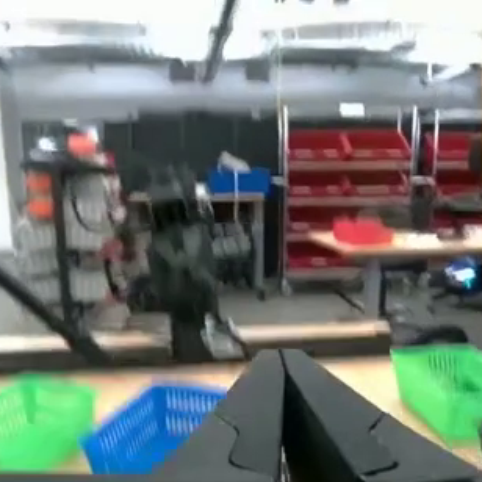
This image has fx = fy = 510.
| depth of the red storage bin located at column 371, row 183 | 462.8 cm |
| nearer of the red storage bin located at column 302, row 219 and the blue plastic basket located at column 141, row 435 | the blue plastic basket |
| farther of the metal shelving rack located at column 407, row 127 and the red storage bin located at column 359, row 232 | the metal shelving rack |
